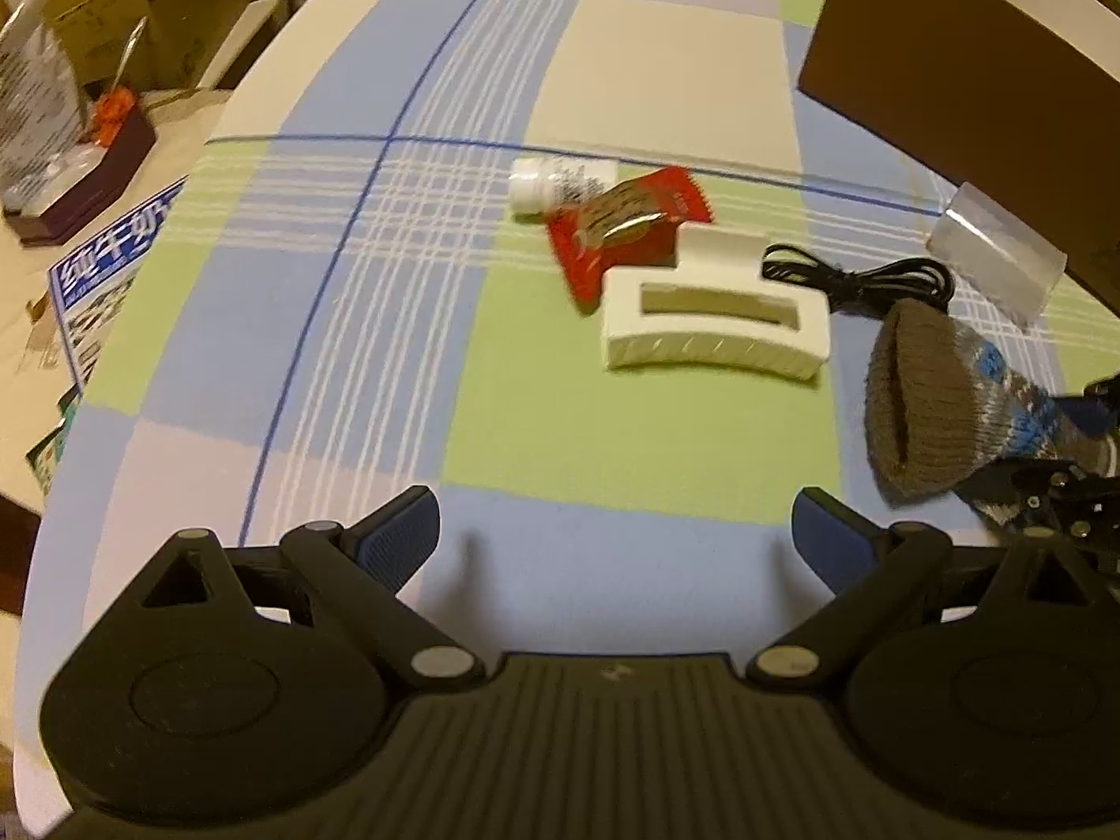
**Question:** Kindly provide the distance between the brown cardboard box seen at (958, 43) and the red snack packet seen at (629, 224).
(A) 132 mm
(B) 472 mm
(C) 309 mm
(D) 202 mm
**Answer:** (D)

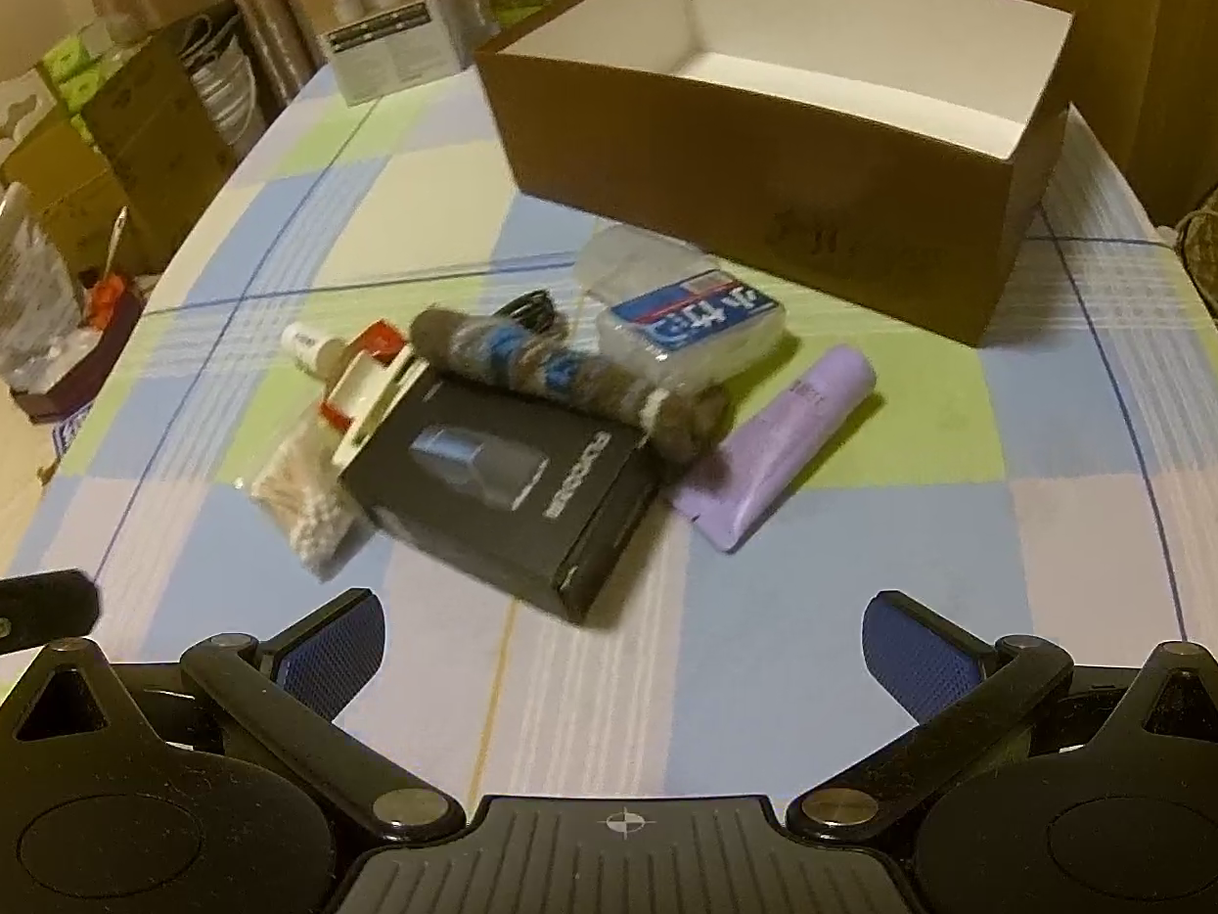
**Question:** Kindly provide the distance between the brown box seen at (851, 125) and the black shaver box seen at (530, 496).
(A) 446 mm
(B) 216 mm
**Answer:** (B)

